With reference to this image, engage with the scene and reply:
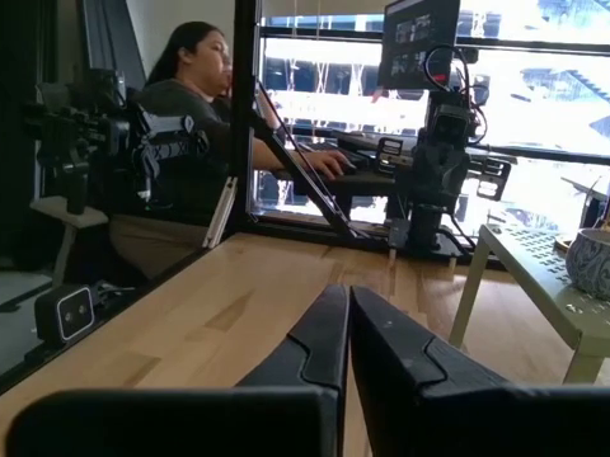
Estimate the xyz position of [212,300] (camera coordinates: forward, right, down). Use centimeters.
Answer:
(53.5, -11.9, 9.3)

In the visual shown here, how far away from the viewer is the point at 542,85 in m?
3.056

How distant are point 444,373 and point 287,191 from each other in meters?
0.859

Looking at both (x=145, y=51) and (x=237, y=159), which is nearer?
(x=237, y=159)

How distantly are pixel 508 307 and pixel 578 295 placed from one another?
13.91 inches

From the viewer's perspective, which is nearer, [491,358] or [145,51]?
[491,358]

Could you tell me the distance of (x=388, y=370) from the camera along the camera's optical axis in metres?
0.070

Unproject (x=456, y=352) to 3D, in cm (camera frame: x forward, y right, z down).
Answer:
(6.8, 2.5, 2.1)

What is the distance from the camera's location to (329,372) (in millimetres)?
62

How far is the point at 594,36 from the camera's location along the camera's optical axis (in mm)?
2931

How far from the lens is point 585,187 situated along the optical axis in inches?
93.94

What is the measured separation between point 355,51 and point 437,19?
193.0 centimetres

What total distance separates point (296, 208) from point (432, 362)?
0.847m

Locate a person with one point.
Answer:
(176, 97)

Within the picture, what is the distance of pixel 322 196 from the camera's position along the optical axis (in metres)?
0.775

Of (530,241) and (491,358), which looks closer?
(530,241)

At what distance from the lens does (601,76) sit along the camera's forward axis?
9.573ft

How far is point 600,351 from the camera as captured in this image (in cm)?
20.6
